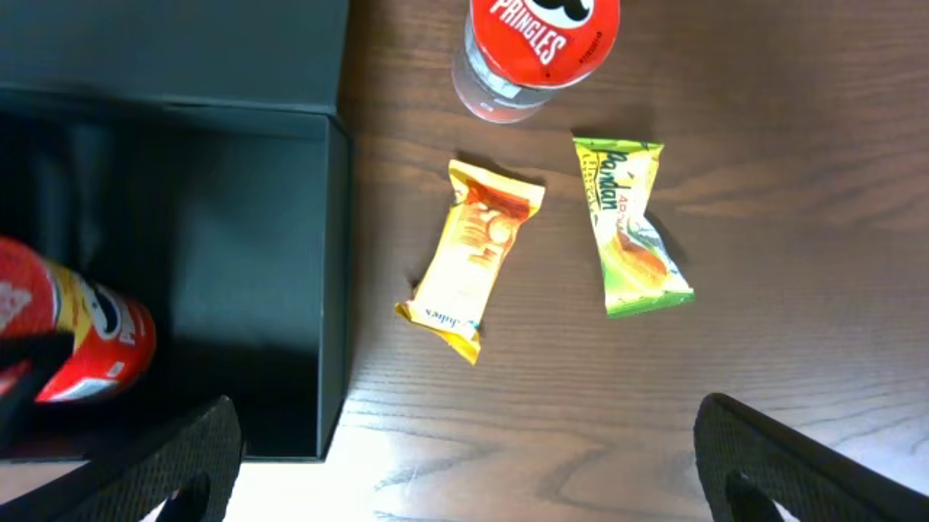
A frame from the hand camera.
> Gripper shoves the green packet at x=646, y=287 sideways, camera view: which way does it go, right or left?
right
> Suppose the yellow packet at x=498, y=202 gets towed away from the green packet at x=646, y=287. Which side of the yellow packet at x=498, y=202 is at the back, left or right?
right
